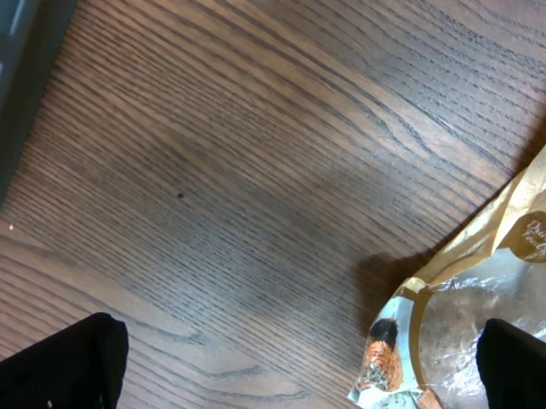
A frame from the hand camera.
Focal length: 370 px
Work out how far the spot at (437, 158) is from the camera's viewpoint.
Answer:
17.3 cm.
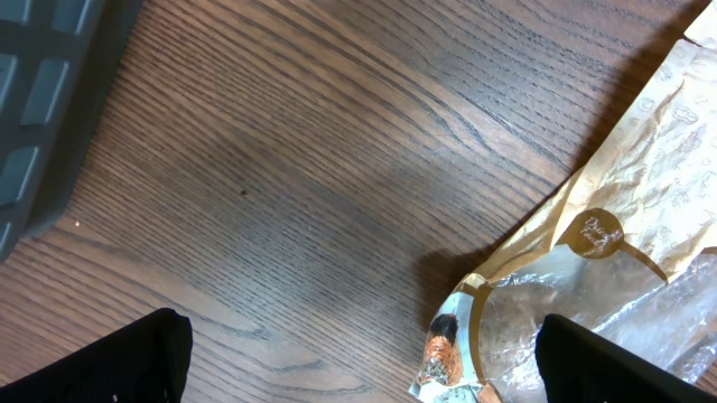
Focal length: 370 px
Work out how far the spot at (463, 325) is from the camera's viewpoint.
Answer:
16.2 cm.
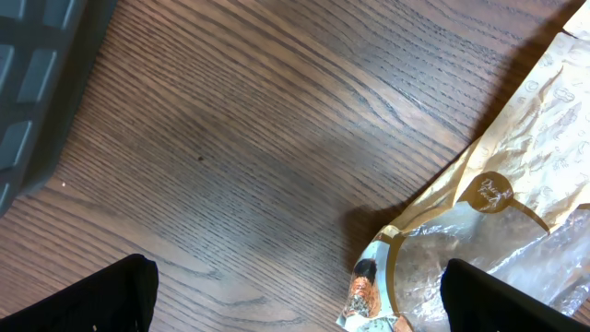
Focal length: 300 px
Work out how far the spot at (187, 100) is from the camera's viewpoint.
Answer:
18.3 cm.
